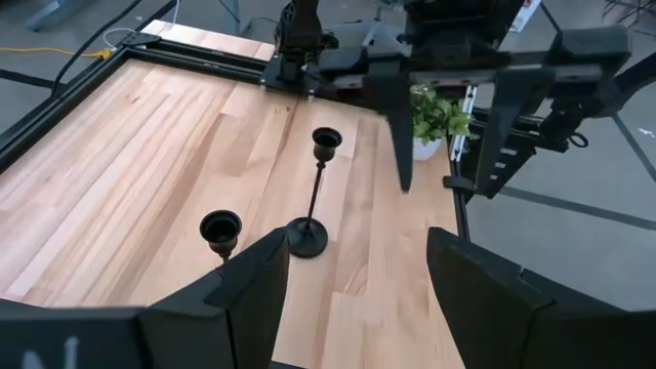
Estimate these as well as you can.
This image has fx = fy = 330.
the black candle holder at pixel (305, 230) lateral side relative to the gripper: left
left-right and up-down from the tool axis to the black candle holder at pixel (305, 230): 4.9 cm to the left, 17.6 cm down
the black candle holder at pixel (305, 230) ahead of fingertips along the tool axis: 35.6 cm
